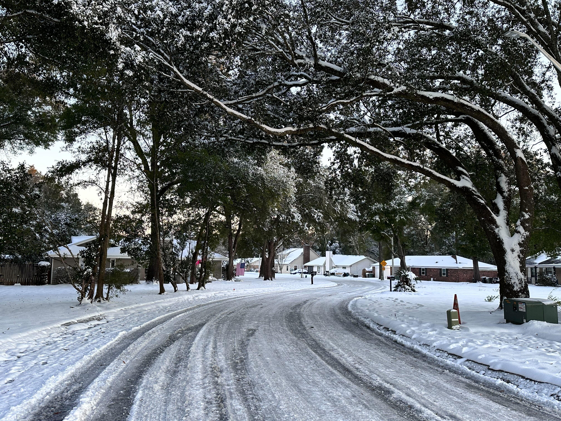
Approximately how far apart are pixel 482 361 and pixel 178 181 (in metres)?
15.5

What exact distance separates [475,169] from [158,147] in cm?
1391

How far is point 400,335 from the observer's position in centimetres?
853

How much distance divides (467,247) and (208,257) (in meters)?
33.6

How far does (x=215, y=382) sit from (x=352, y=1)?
10210 mm

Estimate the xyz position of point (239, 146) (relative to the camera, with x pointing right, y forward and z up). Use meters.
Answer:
(-1.84, 16.23, 2.82)

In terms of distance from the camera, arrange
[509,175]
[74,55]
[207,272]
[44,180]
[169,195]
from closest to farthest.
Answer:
1. [74,55]
2. [509,175]
3. [44,180]
4. [169,195]
5. [207,272]

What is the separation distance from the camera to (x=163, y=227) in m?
21.0

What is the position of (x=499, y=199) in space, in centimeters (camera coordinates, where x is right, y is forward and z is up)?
(693, 1154, 33)

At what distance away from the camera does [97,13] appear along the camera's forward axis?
752cm

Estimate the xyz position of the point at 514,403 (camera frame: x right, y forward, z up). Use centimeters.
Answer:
(285, 444, -234)

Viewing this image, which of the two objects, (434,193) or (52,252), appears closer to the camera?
(52,252)

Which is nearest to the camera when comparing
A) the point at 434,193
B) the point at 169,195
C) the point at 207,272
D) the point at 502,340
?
the point at 502,340

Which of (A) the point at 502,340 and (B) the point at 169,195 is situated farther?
(B) the point at 169,195

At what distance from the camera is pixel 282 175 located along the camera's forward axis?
20.9 metres

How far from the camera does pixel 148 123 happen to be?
15.3m

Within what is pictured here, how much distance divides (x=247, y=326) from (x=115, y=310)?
5.09 metres

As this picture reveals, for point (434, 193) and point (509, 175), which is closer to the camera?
point (509, 175)

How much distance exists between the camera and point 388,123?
1338cm

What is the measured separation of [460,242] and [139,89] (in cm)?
5216

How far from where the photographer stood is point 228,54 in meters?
10.5

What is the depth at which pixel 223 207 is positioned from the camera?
24.2 meters

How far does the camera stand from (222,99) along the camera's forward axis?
38.3 feet
